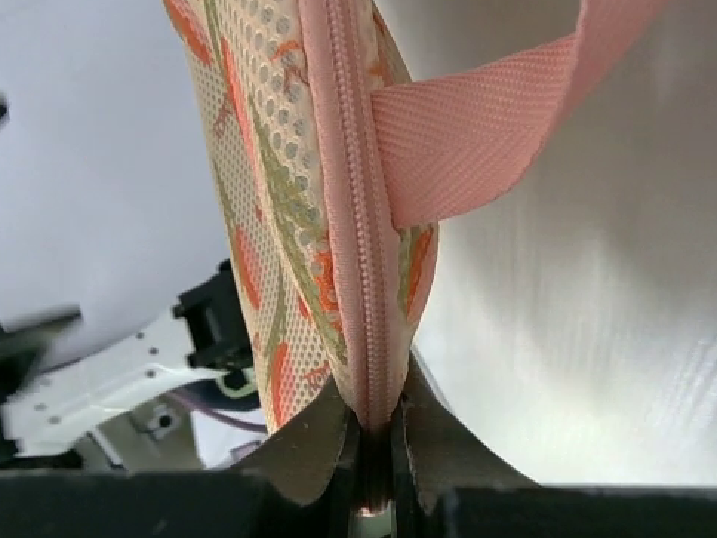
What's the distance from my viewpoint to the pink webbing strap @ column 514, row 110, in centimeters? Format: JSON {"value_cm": 8.8}
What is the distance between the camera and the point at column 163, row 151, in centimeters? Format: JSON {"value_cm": 73.6}
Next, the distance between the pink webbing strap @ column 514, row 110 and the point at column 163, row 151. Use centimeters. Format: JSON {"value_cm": 71.0}
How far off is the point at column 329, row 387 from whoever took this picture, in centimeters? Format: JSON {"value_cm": 11.1}
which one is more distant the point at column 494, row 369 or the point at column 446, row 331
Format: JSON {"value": "point at column 446, row 331"}
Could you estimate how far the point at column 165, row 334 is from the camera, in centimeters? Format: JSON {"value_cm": 50.4}
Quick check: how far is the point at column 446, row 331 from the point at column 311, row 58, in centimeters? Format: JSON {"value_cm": 24.6}
